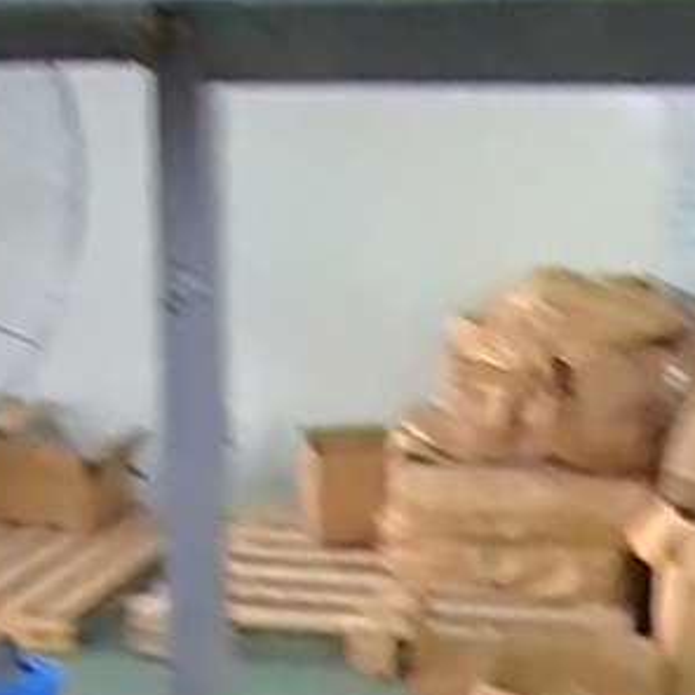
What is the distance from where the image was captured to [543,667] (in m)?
2.621

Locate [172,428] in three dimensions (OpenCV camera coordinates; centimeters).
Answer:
(-9.6, 4.5, 75.6)

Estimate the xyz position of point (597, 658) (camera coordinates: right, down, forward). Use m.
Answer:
(0.485, 0.604, 2.606)

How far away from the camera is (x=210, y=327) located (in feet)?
2.417

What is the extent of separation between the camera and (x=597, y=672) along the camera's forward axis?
2.596m

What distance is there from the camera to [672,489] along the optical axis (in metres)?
2.775

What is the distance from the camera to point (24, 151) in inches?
69.71

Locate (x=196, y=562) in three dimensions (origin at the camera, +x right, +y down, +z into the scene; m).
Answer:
(-0.088, 0.126, 0.795)

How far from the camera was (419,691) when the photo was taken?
8.984 feet

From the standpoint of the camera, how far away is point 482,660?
2.685 m

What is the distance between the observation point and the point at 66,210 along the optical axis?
188.2 centimetres

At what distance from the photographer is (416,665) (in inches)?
109.49
